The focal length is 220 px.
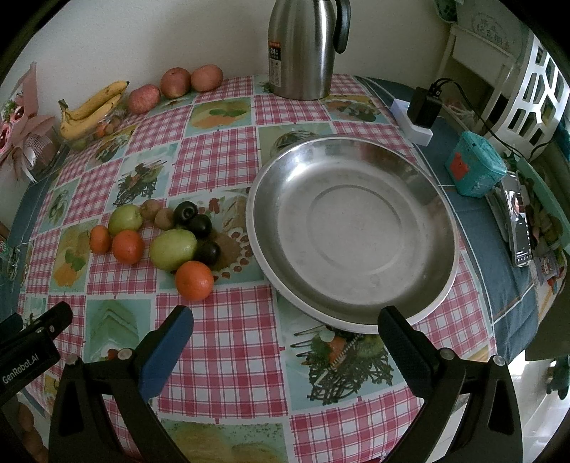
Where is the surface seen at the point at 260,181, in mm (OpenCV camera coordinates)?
(-24, -64, 213)

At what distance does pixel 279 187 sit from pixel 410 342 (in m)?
0.20

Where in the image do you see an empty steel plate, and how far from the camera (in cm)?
(352, 228), 22.7 cm

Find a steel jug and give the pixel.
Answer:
(302,46)

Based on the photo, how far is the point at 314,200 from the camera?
0.24 m

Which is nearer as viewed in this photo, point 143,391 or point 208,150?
point 143,391

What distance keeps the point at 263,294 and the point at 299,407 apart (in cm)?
10.8

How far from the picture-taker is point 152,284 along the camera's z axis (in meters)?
0.20

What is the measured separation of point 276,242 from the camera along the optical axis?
8.48 inches

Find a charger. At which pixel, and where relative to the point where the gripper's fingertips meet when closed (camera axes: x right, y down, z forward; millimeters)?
(422,110), offset (221, -252, 120)

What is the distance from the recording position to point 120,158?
0.29m

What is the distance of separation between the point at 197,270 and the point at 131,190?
196mm

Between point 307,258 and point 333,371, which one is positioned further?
point 307,258

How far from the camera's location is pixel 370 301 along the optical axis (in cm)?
19.1

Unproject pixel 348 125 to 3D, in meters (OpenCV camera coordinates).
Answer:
(0.104, -0.192, 0.306)

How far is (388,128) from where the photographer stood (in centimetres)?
31.0

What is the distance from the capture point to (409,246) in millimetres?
216

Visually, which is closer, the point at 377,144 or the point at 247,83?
the point at 377,144

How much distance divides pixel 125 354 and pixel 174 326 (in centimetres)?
2.7

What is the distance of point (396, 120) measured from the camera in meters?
0.32
